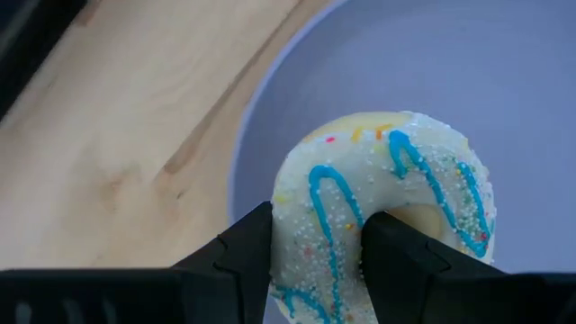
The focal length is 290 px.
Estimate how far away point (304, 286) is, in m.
0.086
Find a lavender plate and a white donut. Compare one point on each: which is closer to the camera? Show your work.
Lavender plate: pixel (504, 81), depth ≈ 12.4 cm
White donut: pixel (387, 207), depth ≈ 8.5 cm
Compare the depths: 8.5 < 12.4
Answer: white donut
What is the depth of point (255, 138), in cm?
12.4
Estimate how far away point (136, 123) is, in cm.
15.5
